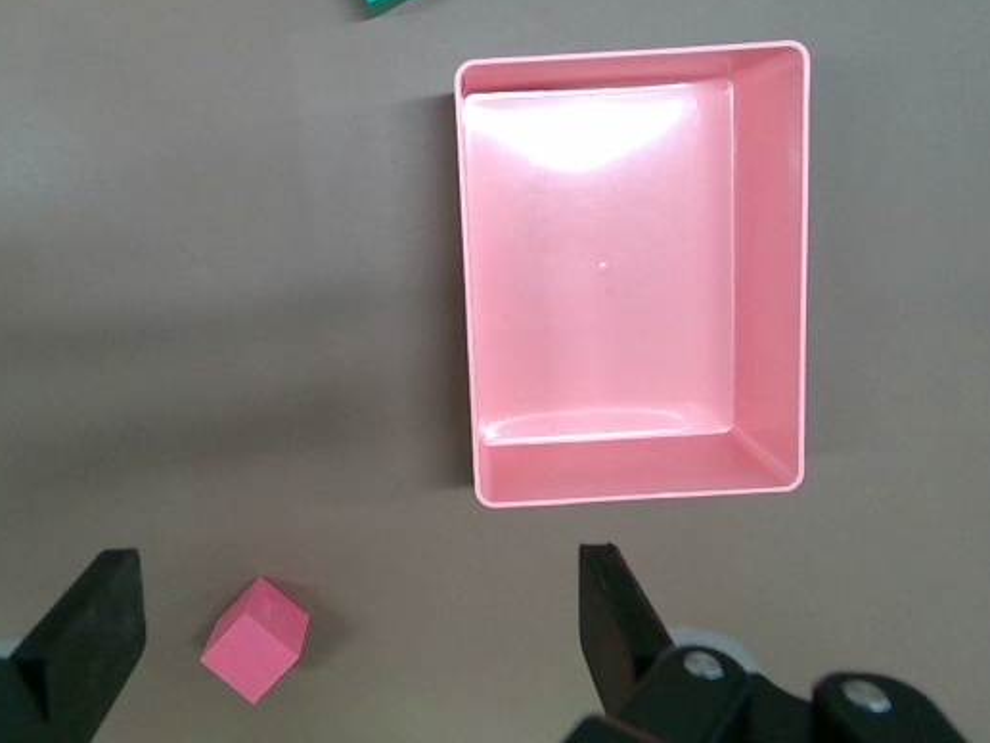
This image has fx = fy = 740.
1. With pixel x increasing to the right, is the image centre's x minus the pink cube at (255, 646)'s x-coordinate negative or positive?
Positive.
2. Could the robot's hand more easily wrap fully around the pink bin at (632, 182) than around the pink cube at (255, 646)?
No.
3. Is it false that the pink bin at (632, 182) is smaller than the pink cube at (255, 646) in real life?
Yes.
